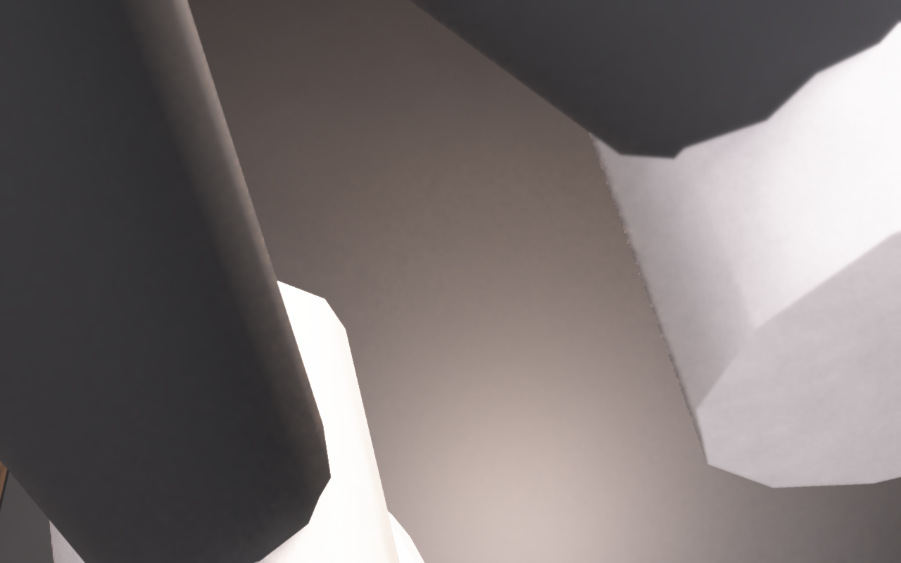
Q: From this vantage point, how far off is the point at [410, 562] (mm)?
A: 593
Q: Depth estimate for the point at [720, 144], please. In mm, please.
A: 213
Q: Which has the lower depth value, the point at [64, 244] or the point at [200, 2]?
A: point at [64, 244]
